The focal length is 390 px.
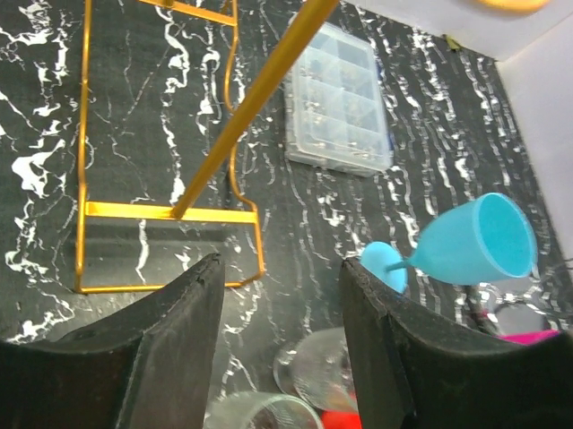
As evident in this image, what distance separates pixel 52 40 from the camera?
376 millimetres

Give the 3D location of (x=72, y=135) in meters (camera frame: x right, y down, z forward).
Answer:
(-0.198, -0.073, 0.356)

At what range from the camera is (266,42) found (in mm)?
522

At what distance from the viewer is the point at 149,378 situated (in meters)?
0.07

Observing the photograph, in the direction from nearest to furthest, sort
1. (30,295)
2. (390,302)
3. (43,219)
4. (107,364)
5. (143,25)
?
(107,364)
(390,302)
(30,295)
(43,219)
(143,25)

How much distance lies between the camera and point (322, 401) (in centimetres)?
30.8

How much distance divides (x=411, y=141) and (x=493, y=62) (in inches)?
16.52

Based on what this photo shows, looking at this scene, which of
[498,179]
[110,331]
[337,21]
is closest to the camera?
[110,331]

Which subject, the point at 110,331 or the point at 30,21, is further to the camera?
the point at 30,21

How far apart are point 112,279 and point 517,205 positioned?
68.4 cm

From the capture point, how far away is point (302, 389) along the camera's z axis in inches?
12.81

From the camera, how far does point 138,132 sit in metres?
0.39

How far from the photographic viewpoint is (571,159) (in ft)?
2.42

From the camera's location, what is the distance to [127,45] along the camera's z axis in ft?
1.36

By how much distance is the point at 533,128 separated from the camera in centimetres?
80.3

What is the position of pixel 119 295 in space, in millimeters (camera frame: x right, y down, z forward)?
(-144, 70, 332)

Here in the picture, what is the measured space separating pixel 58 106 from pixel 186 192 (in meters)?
0.18

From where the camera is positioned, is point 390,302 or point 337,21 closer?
point 390,302

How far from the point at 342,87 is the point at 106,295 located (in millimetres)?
369

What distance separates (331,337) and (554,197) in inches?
26.82

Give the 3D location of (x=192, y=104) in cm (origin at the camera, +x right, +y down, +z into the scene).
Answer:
(-10.4, -12.2, 43.1)

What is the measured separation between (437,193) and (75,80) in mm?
500

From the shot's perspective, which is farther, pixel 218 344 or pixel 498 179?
pixel 498 179
